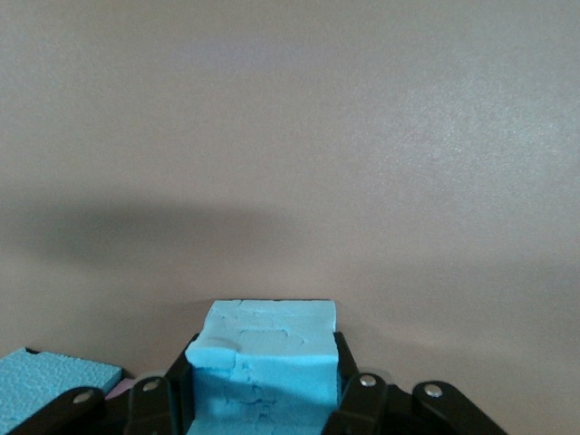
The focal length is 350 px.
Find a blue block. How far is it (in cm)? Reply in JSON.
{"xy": [263, 357], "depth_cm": 12.5}
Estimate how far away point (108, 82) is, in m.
0.177
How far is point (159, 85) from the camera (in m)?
0.176
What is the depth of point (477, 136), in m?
0.171
